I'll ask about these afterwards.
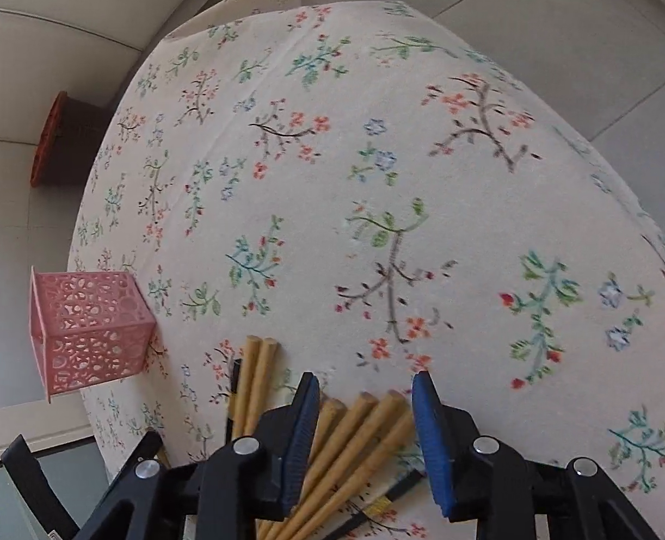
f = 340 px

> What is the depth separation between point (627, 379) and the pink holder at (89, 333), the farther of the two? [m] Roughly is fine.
About 0.10 m.
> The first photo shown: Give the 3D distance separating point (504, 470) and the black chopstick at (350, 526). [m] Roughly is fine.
About 0.14 m.
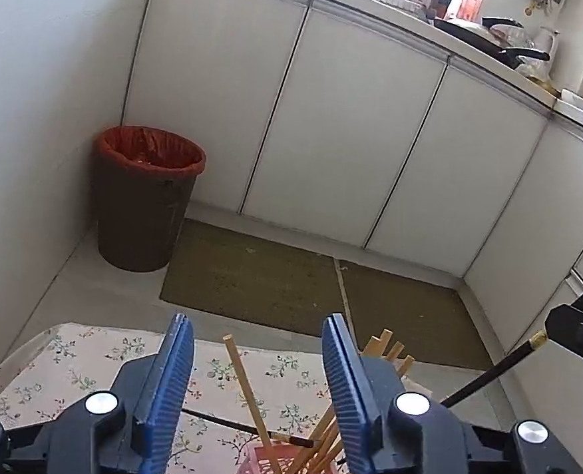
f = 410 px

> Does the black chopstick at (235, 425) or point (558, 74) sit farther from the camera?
Point (558, 74).
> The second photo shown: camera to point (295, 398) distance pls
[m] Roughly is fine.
About 0.49 m.
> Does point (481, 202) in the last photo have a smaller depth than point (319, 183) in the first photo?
No.
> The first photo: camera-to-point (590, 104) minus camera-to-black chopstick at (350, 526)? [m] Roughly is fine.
About 0.14 m.
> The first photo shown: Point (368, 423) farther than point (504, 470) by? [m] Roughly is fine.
About 0.09 m.
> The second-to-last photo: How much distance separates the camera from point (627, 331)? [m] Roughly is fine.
About 0.09 m.
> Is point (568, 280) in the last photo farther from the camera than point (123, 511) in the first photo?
Yes.
